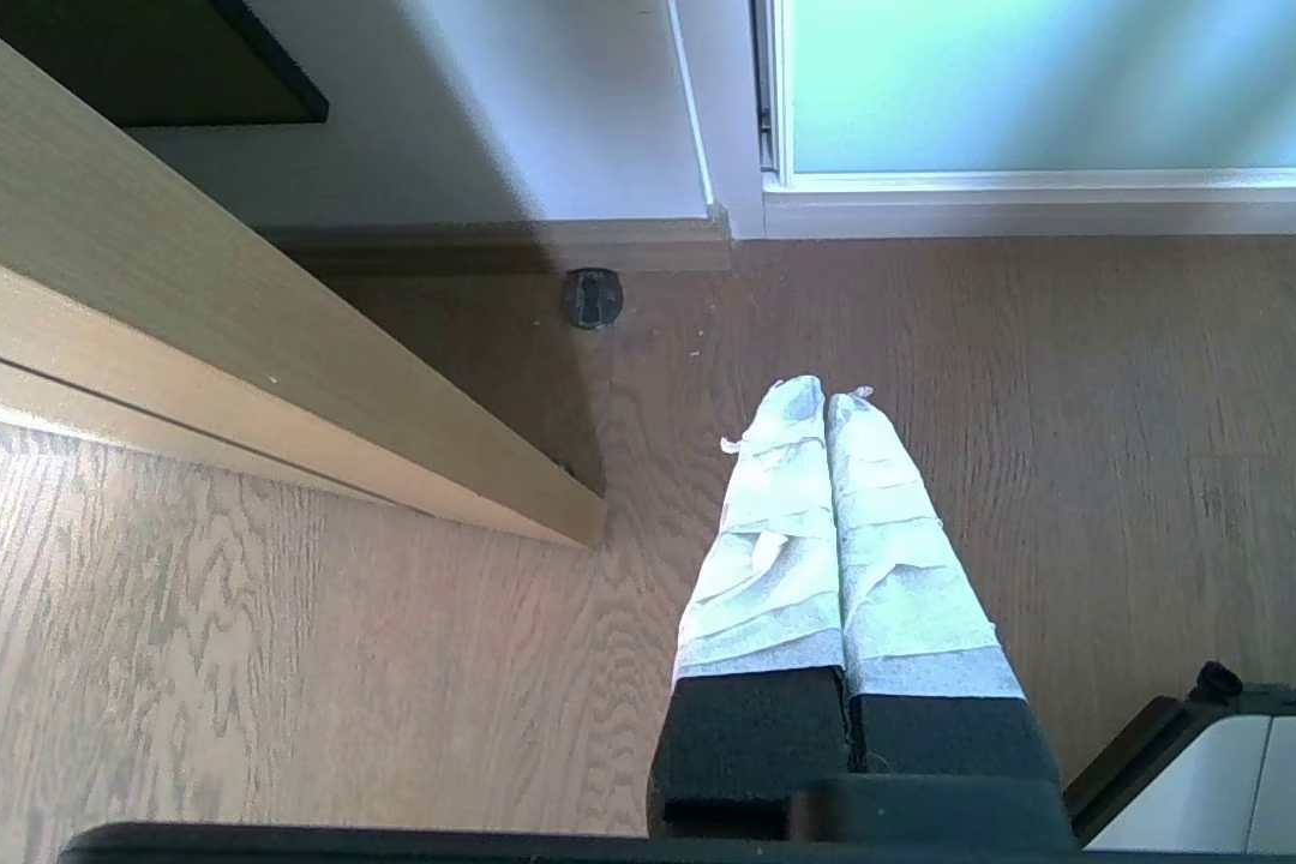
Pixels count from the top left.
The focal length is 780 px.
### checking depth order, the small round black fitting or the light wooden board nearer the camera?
light wooden board

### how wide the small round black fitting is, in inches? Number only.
2.4

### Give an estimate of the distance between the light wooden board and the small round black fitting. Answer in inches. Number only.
21.4

